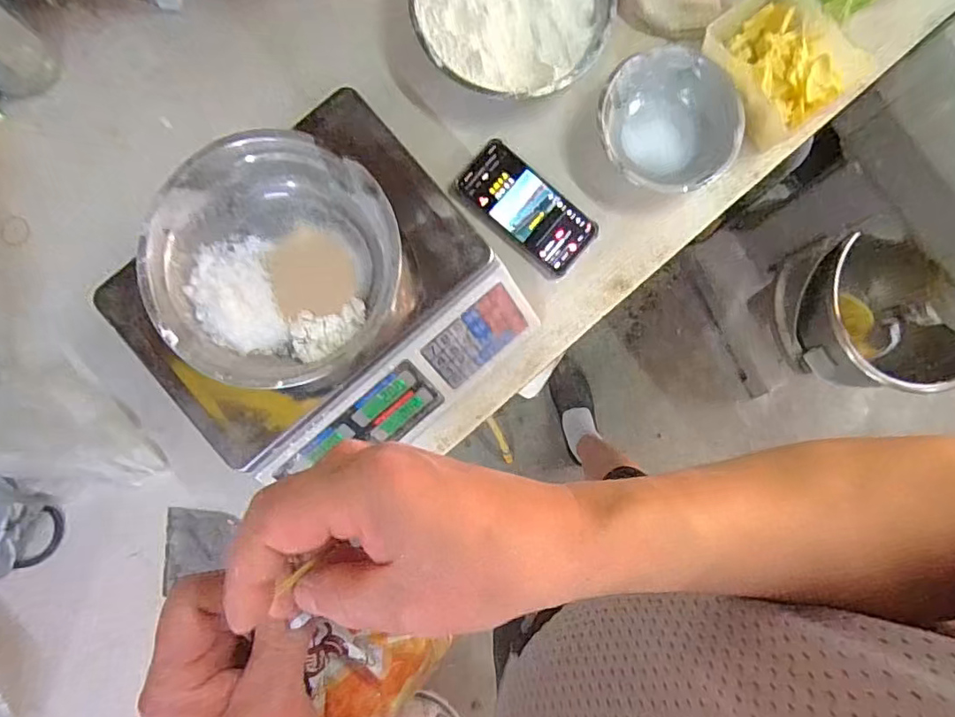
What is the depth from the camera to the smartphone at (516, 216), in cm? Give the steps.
Edges: (470, 161), (580, 255)
Real size across the view ≈ 16.9 cm
Size in the image = √((580 - 470)² + (255 - 161)²) = 145 px
Focal length ≈ 570 px
Distance = focal length · real size / size in the image = 570 · 16.9 / 145 = 66.4 cm
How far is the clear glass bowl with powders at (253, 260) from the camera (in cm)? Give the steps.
Edges: (136, 260), (404, 260)
Real size across the view ≈ 24.2 cm
Size in the image = 404 - 136 = 268 px
Distance = focal length · real size / size in the image = 570 · 24.2 / 268 = 51.5 cm
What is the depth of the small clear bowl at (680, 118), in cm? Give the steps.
Edges: (671, 44), (671, 193)
Real size across the view ≈ 17.0 cm
Size in the image = 193 - 44 = 149 px
Distance = focal length · real size / size in the image = 570 · 17.0 / 149 = 65.0 cm
